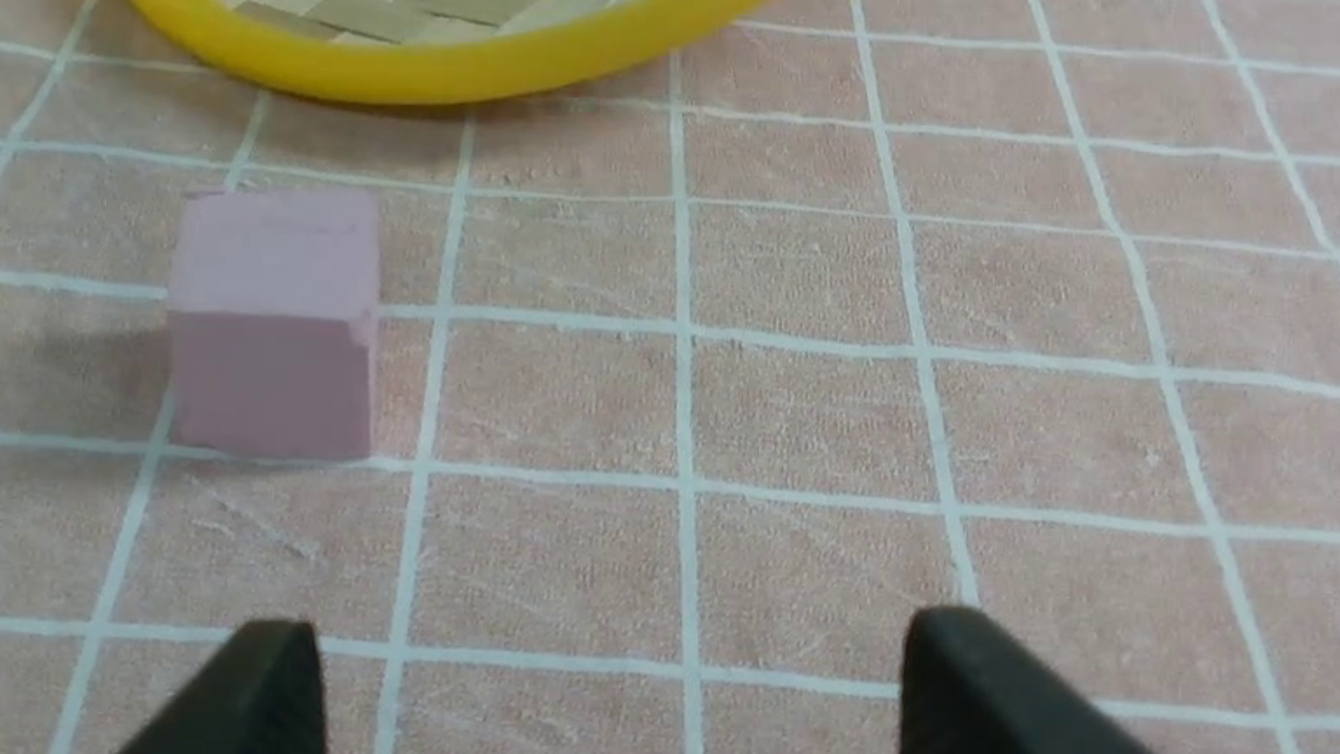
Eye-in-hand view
Width of the pink cube please. Use centimeters. -> Around 3.5 cm, I'd say.
Report the depth value at the pink cube. Use centimeters. -> 27.2 cm from the camera.
